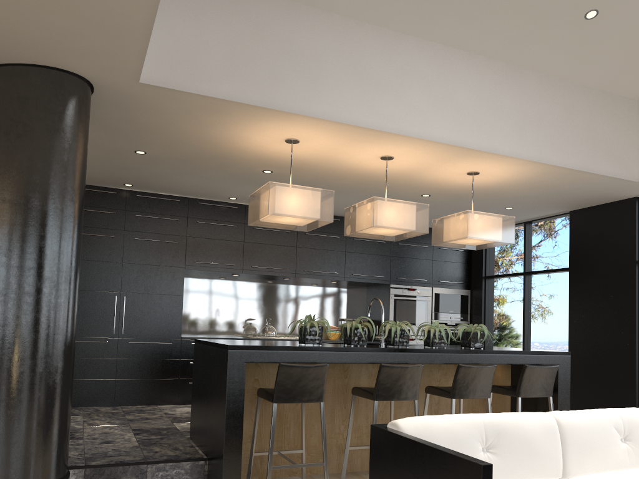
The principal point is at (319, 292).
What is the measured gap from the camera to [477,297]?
824 centimetres

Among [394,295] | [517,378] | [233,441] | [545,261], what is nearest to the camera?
[233,441]

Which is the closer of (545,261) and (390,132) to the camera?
(390,132)

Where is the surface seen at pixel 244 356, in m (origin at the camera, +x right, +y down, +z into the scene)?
(-0.50, 0.43, 3.72)

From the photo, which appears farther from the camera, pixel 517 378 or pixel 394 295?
pixel 394 295

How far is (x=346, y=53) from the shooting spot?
4.15 meters

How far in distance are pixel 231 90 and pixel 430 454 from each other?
109 inches

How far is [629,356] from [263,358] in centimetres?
429

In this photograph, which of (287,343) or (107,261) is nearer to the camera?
(287,343)

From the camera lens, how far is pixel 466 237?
490 cm

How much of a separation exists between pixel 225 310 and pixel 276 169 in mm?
2729

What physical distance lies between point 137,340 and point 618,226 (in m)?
5.60

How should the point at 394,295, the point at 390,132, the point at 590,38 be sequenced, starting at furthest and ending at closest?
the point at 394,295, the point at 590,38, the point at 390,132

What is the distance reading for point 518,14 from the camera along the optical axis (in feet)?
14.0

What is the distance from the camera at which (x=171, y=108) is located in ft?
12.9

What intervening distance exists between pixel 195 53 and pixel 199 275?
405 centimetres

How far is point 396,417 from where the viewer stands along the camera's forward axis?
4838 mm

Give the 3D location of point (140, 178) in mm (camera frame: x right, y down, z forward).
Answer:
(-1934, -1225, 5937)

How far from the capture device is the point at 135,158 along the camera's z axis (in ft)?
17.1

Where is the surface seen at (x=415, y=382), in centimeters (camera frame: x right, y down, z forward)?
(72, 68, 417)

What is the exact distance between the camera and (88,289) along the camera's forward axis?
6.21 meters

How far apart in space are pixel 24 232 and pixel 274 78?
196cm

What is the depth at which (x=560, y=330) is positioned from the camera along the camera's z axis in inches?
272
